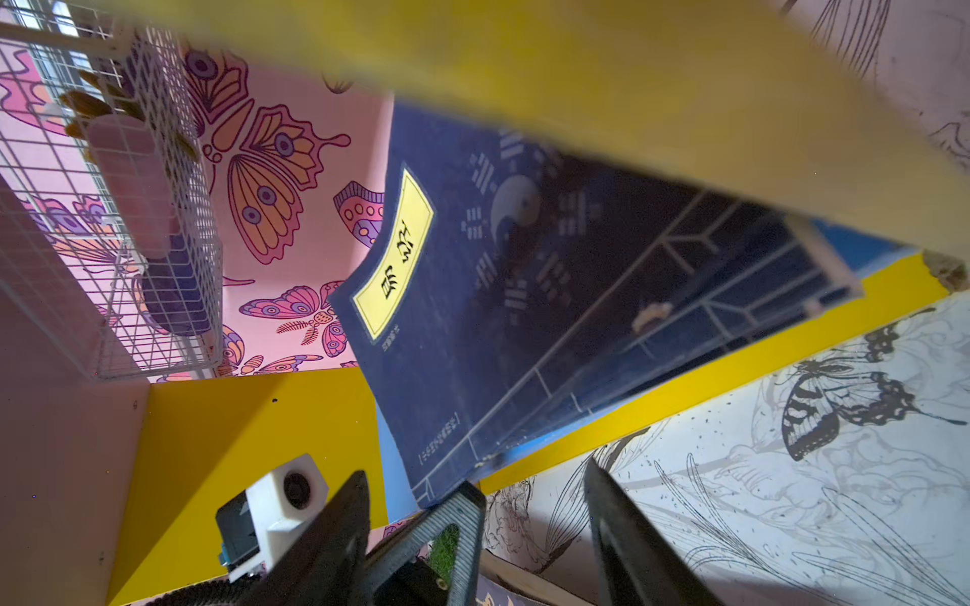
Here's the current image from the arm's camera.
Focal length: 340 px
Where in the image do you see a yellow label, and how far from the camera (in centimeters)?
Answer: (395, 257), 17.3 cm
